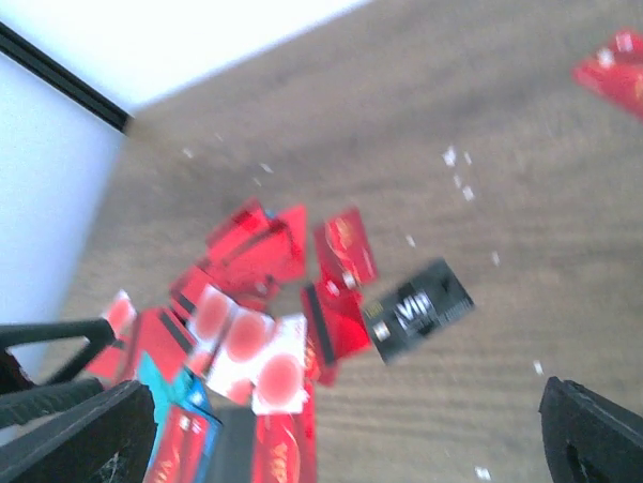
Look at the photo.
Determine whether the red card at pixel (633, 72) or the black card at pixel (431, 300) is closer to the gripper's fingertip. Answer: The black card.
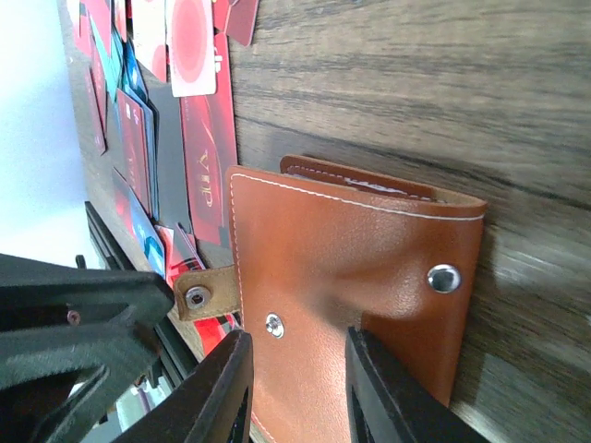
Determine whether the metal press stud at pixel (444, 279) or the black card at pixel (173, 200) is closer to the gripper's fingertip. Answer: The metal press stud.
